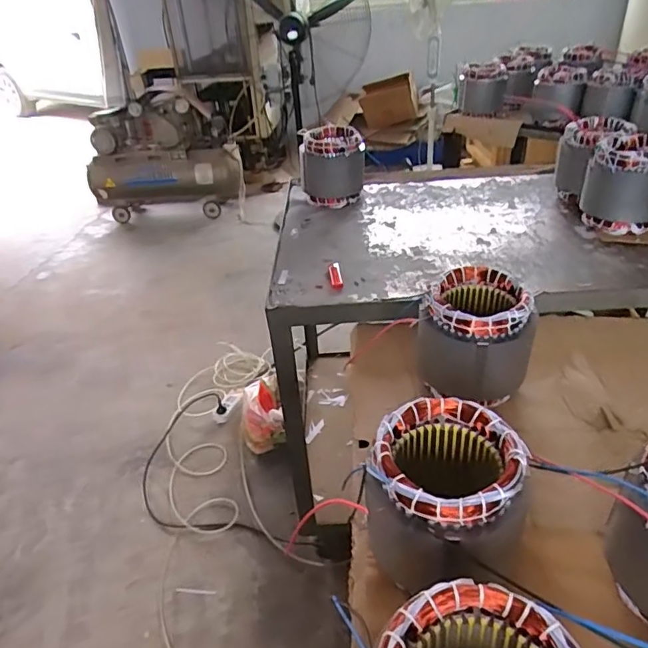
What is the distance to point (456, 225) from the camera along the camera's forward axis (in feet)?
4.069

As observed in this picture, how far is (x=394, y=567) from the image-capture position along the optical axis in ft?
1.872

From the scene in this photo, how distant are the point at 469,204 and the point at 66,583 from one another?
4.989 feet

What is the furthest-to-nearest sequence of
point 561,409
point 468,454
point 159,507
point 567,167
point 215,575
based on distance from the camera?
point 159,507, point 215,575, point 567,167, point 561,409, point 468,454

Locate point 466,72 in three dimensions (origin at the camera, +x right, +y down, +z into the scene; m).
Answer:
(0.529, -0.934, 1.945)

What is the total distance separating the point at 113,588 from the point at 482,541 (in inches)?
52.99

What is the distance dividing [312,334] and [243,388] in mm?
394

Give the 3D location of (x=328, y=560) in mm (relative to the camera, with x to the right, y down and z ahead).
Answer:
(13, 630, 1396)

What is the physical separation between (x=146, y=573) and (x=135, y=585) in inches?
1.52

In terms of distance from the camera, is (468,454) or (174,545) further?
(174,545)

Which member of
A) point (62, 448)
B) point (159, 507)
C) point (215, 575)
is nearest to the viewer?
point (215, 575)

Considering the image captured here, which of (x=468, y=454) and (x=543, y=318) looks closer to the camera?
(x=468, y=454)

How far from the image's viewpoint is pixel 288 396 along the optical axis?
45.44 inches

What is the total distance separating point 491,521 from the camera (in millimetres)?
464

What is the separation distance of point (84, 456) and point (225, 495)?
0.597m

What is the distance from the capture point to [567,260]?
3.449 feet

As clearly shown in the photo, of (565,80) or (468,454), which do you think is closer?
(468,454)

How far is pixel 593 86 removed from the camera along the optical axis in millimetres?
1712

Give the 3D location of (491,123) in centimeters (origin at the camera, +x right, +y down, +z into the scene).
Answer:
(64.1, -76.5, 199.9)

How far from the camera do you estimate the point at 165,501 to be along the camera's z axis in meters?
1.672

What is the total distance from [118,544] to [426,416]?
1.362 m

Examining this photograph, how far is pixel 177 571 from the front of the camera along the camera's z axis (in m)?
1.461

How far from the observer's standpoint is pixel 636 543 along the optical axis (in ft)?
1.772
